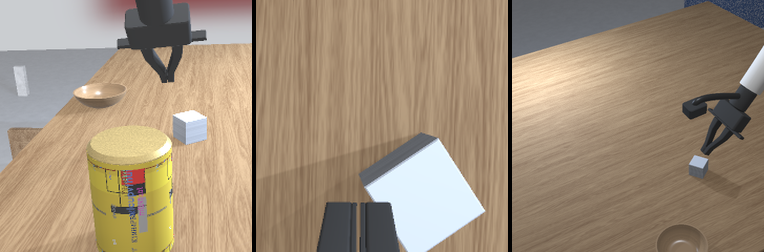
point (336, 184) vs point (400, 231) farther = point (336, 184)
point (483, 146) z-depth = 23.3 cm
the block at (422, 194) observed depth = 19.3 cm
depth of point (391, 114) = 22.7 cm
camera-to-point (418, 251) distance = 19.4 cm
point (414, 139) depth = 22.1 cm
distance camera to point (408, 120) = 22.8 cm
